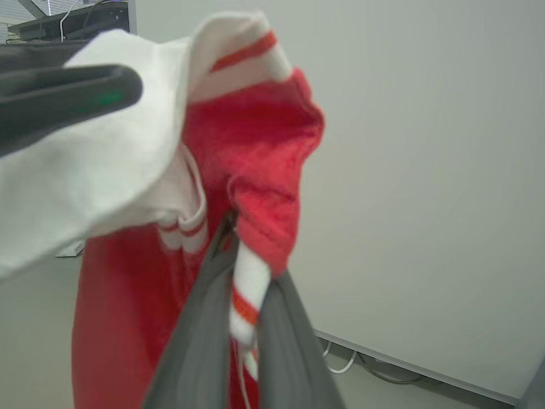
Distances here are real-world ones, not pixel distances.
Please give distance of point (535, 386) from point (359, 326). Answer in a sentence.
As the crow flies, point (535, 386) to point (359, 326) is 33.3 cm.
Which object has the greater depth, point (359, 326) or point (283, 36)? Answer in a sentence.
When point (359, 326) and point (283, 36) are compared by camera distance, the farther is point (359, 326).
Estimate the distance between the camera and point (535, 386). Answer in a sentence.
Point (535, 386) appears at a camera distance of 54.1 cm.
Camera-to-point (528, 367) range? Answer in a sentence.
From where the picture was taken, point (528, 367) is about 53.8 cm away.
